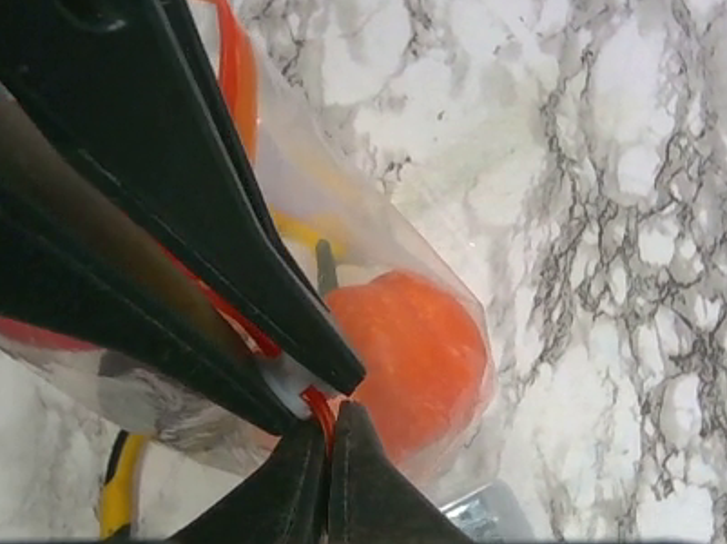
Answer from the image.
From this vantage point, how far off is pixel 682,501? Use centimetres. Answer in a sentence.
Looking through the camera, pixel 682,501 is about 35.9cm away.
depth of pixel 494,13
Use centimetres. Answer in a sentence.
The depth of pixel 494,13 is 42.8cm.
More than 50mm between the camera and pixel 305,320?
yes
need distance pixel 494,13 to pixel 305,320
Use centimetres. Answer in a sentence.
As the crow flies, pixel 494,13 to pixel 305,320 is 36.5cm.
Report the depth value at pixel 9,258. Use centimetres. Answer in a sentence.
The depth of pixel 9,258 is 8.2cm.
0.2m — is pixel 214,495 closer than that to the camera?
no
